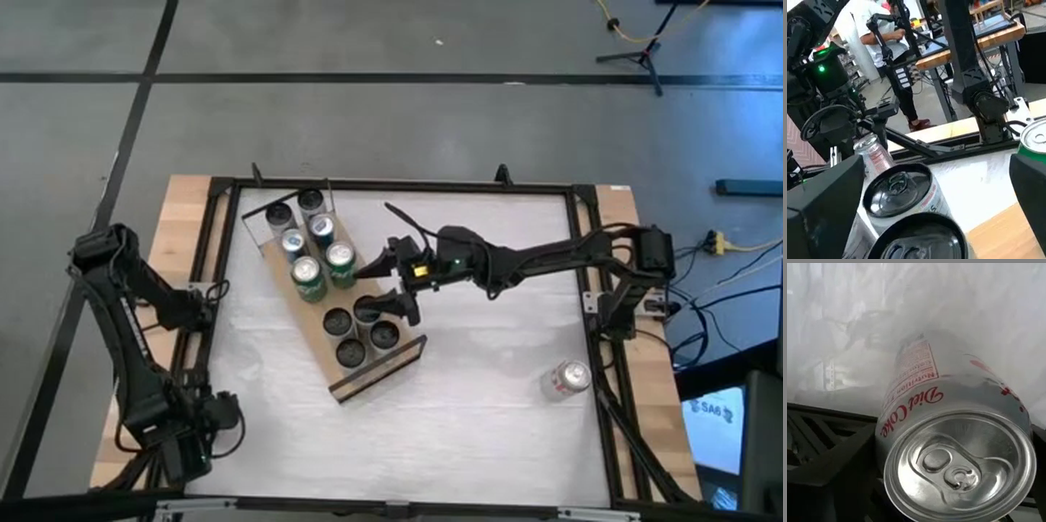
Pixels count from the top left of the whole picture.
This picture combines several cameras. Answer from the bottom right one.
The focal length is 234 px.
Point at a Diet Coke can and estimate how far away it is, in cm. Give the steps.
Pixel: (954, 443)
Edges: (877, 426), (1031, 426)
Apparent size = 1031 − 877 = 154 px
Real size ≈ 5.3 cm
Depth = focal length × real size / apparent size = 234 × 5.3 / 154 = 8.1 cm
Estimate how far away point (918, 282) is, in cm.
16.4
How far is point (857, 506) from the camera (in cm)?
7.4
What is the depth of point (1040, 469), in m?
0.078
